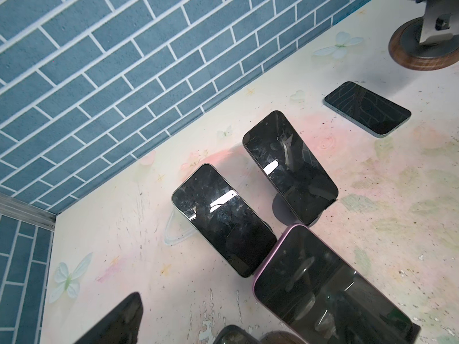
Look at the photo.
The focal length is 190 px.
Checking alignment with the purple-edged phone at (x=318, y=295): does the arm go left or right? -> Right
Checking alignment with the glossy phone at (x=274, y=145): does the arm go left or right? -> Right
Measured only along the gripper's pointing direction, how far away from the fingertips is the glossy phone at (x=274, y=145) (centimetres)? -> 20.5 centimetres
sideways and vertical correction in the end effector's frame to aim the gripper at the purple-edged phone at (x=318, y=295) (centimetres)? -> 7.2 centimetres to the right, then 6.1 centimetres down
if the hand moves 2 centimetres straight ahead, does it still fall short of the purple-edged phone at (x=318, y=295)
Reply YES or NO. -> YES
